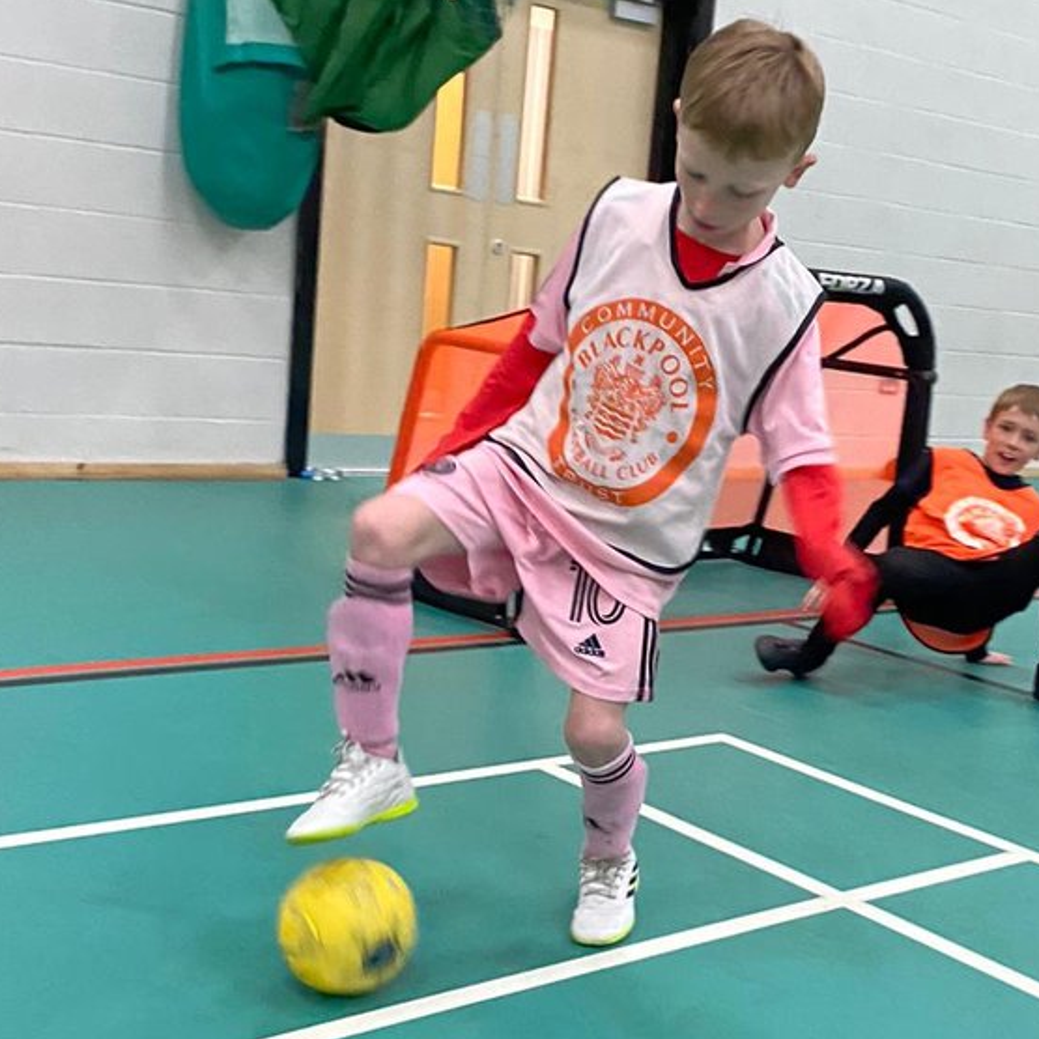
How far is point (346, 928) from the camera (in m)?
2.27
